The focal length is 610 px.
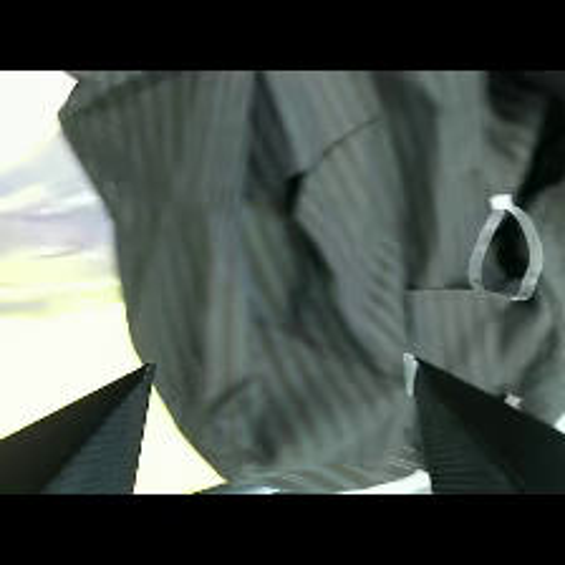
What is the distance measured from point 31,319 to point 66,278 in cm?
3.2

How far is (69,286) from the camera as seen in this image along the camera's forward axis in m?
0.373

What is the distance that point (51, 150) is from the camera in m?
0.374

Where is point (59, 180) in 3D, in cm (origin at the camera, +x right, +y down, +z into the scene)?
(-12.6, -6.9, 37.4)

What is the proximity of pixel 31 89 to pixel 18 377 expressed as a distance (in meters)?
0.176

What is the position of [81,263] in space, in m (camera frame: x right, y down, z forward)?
(-0.112, -0.018, 0.374)

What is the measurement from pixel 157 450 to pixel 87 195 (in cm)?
16.4

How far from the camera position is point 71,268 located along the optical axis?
37.4 centimetres

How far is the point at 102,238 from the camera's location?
37.8 centimetres

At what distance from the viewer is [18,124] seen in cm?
37.1

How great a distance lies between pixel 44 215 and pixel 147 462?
0.541 ft

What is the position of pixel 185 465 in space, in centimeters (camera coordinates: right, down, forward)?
(-4.8, 10.7, 37.4)

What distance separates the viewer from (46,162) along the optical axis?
37.3 cm

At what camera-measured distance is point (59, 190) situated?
14.74 inches

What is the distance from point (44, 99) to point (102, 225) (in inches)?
3.34

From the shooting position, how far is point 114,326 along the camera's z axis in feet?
1.230

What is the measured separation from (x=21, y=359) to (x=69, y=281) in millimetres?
55

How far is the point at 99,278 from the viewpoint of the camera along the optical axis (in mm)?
376
